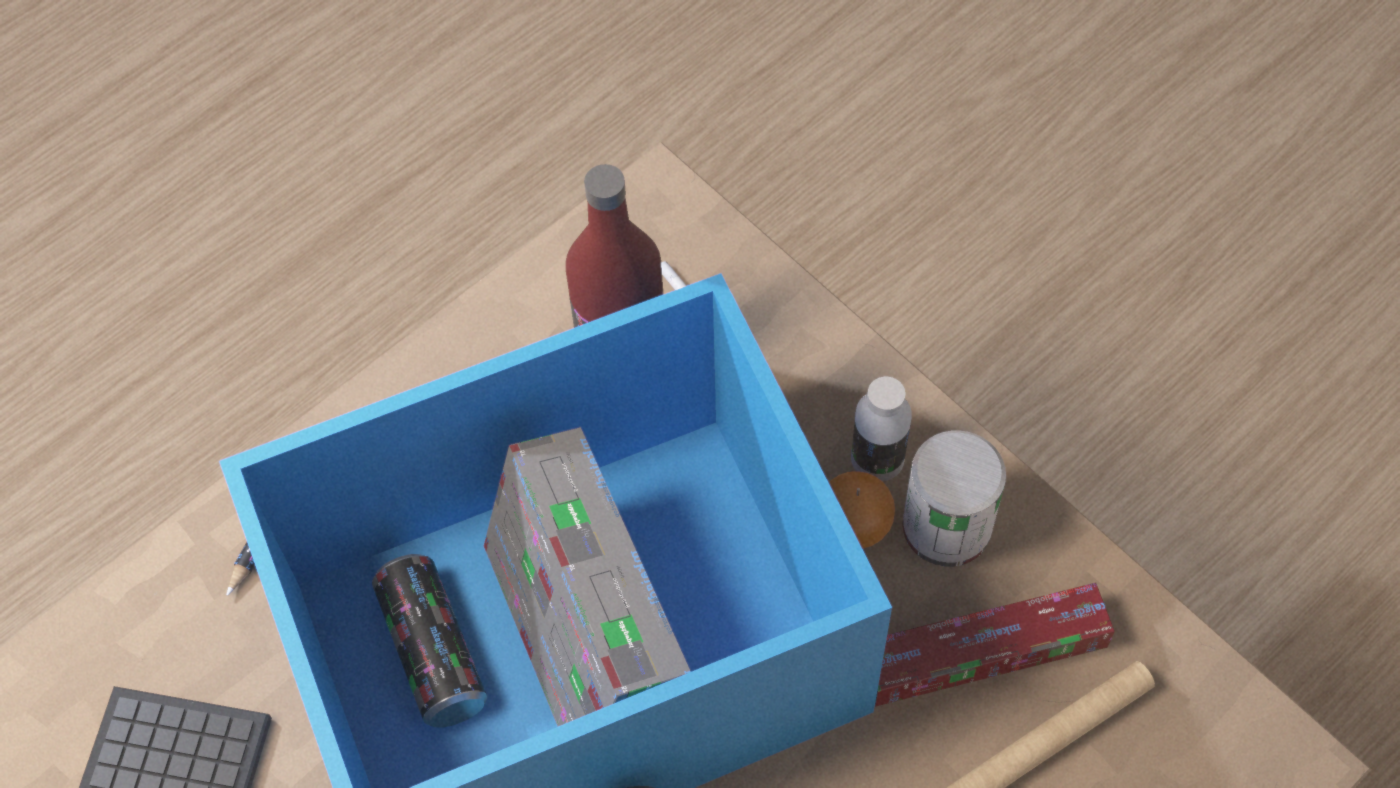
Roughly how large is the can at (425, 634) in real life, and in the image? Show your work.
Actual span ≈ 14.1 cm
Edges: (396, 558), (460, 722)
Apparent span = sqrt((460 - 396)^2 + (722 - 558)^2) = 176 px
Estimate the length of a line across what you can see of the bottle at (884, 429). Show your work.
Actual span ≈ 4.4 cm
Edges: (854, 424), (908, 433)
Apparent span = sqrt((908 - 854)^2 + (433 - 424)^2) = 55 px
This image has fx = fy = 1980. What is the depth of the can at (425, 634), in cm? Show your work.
Distance from the camera = focal length * actual span / apparent span = 1980 * 14.1 / 176 = 158.6 cm
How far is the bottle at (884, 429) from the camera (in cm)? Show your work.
Distance from the camera = focal length * actual span / apparent span = 1980 * 4.4 / 55 = 158.4 cm
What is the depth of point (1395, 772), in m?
2.50
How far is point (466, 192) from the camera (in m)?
2.94
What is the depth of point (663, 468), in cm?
168.0
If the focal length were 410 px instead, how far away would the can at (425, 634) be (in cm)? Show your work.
Distance from the camera = focal length * actual span / apparent span = 410 * 14.1 / 176 = 32.8 cm
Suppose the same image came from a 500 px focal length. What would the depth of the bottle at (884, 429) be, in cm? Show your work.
Distance from the camera = focal length * actual span / apparent span = 500 * 4.4 / 55 = 40.0 cm
